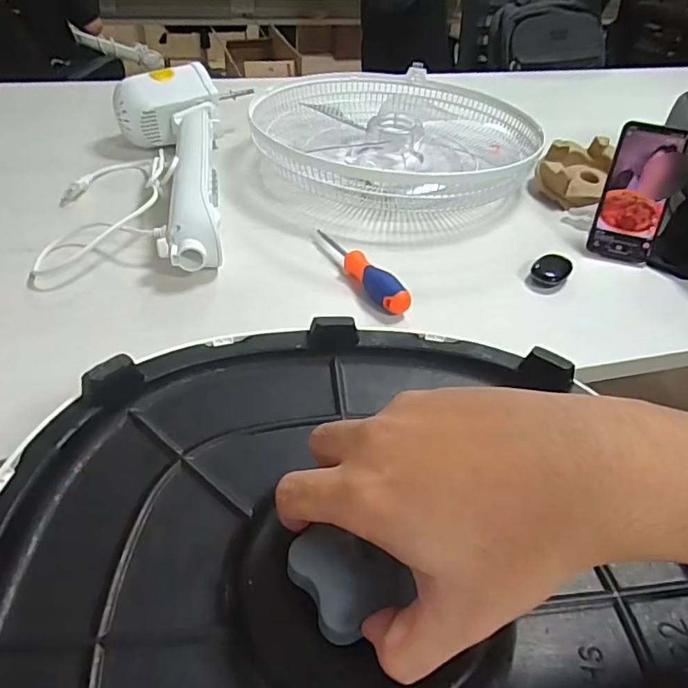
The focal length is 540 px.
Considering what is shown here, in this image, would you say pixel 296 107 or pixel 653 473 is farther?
pixel 296 107

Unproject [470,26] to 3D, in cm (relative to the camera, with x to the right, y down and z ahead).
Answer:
(34.0, -85.1, 144.7)

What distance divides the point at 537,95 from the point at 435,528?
4.327 ft

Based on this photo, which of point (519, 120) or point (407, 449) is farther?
point (519, 120)

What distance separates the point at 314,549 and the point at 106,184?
0.70 metres

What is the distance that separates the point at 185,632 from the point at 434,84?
3.303ft

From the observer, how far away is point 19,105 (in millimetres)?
1000

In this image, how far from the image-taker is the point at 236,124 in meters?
0.94

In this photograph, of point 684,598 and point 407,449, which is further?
point 684,598

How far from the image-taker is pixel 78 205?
2.444ft

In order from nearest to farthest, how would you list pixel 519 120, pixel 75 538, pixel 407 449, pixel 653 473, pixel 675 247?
1. pixel 653 473
2. pixel 407 449
3. pixel 75 538
4. pixel 675 247
5. pixel 519 120

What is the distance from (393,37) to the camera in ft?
6.84

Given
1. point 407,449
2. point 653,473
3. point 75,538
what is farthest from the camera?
point 75,538

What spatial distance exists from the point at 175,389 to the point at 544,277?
0.48 meters

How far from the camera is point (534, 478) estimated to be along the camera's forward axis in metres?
0.19

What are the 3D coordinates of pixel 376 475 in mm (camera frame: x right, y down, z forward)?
(13, 51, 211)

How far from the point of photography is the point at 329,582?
24.7cm

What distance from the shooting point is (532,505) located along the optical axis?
0.19 metres

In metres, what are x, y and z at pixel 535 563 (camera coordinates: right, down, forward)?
(0.066, 0.076, 0.187)

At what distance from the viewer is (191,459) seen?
1.058 feet

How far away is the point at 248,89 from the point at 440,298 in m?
0.56

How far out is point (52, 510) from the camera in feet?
0.93

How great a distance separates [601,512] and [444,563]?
0.06m
